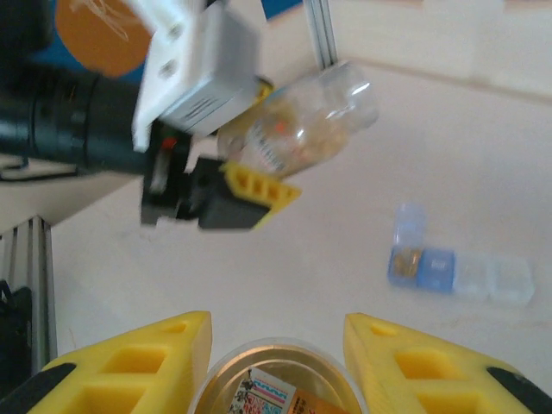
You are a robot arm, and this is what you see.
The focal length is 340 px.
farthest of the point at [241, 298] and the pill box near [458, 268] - The point at [241, 298]
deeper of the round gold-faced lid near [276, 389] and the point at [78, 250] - The point at [78, 250]
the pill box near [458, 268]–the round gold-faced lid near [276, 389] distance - 284 millimeters
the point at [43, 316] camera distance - 446 millimeters
